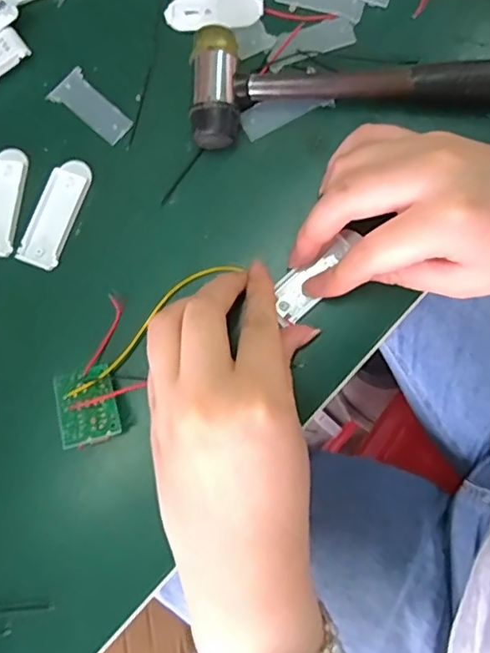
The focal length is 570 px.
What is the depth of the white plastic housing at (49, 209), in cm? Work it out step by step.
Edges: (80, 160), (33, 266)
Physical size ~ 6.0 cm
Size in the image = sqrt((80 - 33)**2 + (266 - 160)**2) = 116 px
Depth = focal length * physical size / size in the image = 570 * 6.0 / 116 = 29.5 cm
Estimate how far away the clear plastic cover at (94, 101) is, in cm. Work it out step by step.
Edges: (61, 81), (119, 140)
Physical size ~ 4.5 cm
Size in the image = sqrt((119 - 61)**2 + (140 - 81)**2) = 83 px
Depth = focal length * physical size / size in the image = 570 * 4.5 / 83 = 30.9 cm
